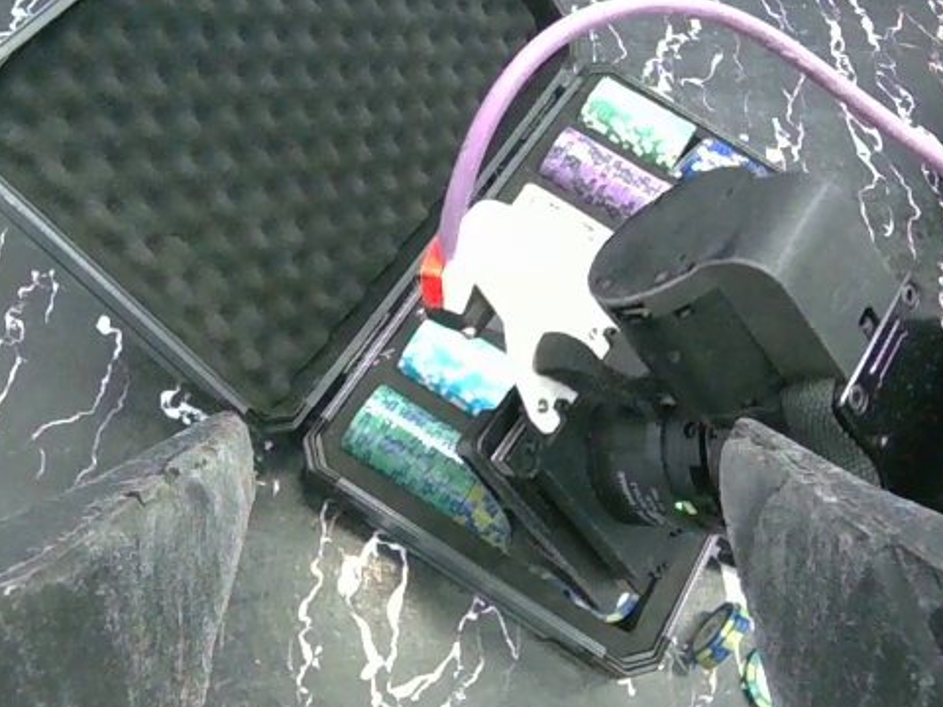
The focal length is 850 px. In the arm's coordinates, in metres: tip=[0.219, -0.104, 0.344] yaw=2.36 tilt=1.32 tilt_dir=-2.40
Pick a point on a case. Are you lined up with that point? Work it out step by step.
Case: pixel (203, 130)
Where the gripper would land, going straight down: (367, 635)
Offset right in the picture ≈ -0.101 m
Offset up in the picture ≈ 0.218 m
Picture right, in the arm's axes = (cos(yaw), sin(yaw)) = (cos(2.36), sin(2.36)) = (-0.710, 0.704)
Picture up, in the arm's axes = (-sin(yaw), cos(yaw)) = (-0.704, -0.710)
Move = offset right * picture right + offset up * picture up = -0.101 * (-0.710, 0.704) + 0.218 * (-0.704, -0.710) = (-0.082, -0.226) m
New position = tip + move = (0.219, -0.104) + (-0.082, -0.226) = (0.137, -0.330) m
Distance to move = sqrt((-0.082)^2 + (-0.226)^2) = 0.240 m
Lined up (within 0.02 m)? 0.240 >= 0.02, so no
